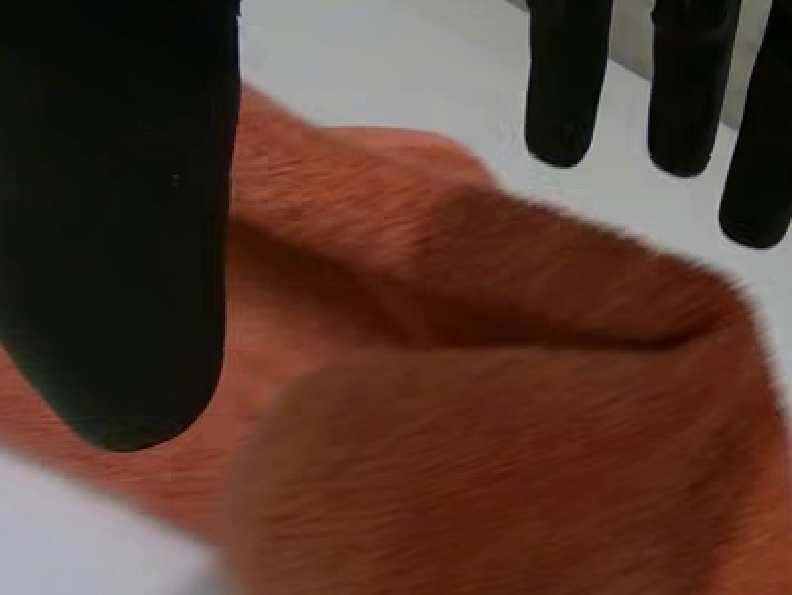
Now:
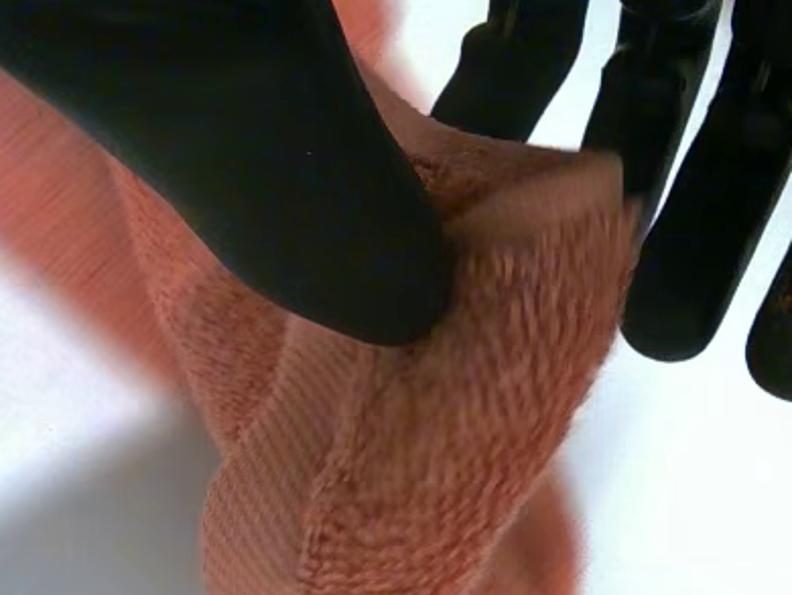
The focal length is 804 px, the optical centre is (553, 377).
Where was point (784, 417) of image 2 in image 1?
out of view
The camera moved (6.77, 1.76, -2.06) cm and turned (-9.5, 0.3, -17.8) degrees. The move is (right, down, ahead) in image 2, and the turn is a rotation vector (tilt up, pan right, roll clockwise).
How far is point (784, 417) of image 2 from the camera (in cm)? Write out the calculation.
Same point in image 1: out of view, so can't triangulate
Estimated depth ≈ 38.5 cm
